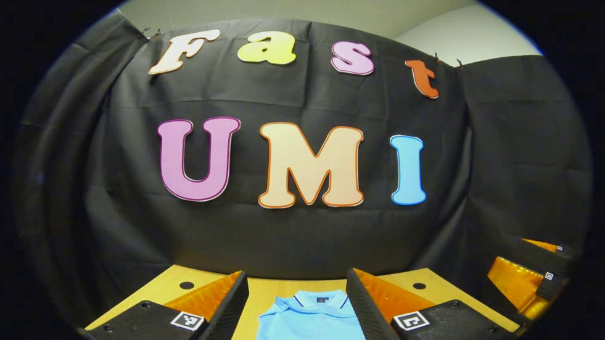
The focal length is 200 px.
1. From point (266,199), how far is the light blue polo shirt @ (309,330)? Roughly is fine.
roughly 0.45 metres
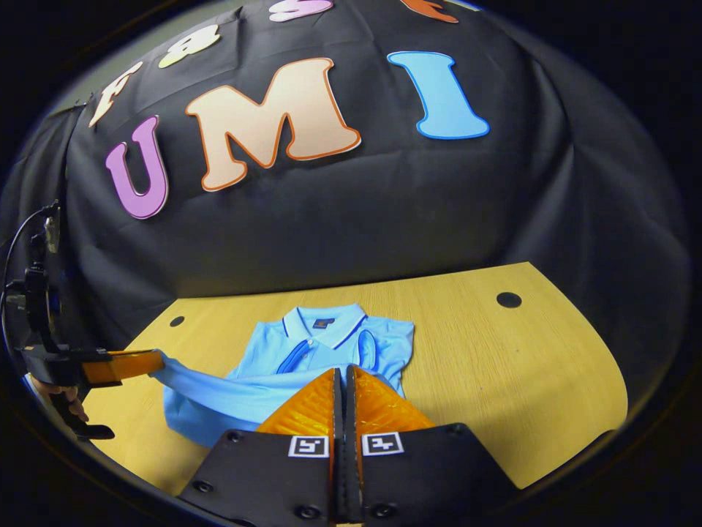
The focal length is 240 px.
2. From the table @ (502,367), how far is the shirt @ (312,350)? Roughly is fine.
roughly 0.31 metres
